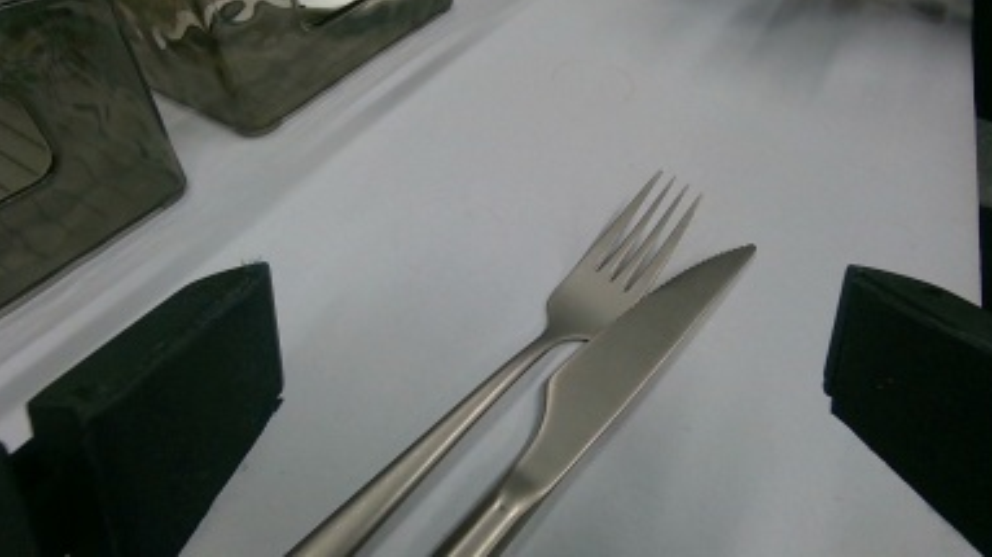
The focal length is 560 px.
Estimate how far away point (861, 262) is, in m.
0.201
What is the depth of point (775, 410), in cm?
15.9
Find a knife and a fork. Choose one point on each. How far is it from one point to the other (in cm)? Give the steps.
Knife: pixel (607, 371), depth: about 16.3 cm
Fork: pixel (609, 278), depth: about 18.8 cm
Offset across the image: about 2.6 cm
Depth offset = 18.8 - 16.3 = 2.5 cm
Straight-line distance = sqrt(offset across the image^2 + depth offset^2) = sqrt(2.6^2 + 2.5^2) = 3.6 cm
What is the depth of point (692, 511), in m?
0.138
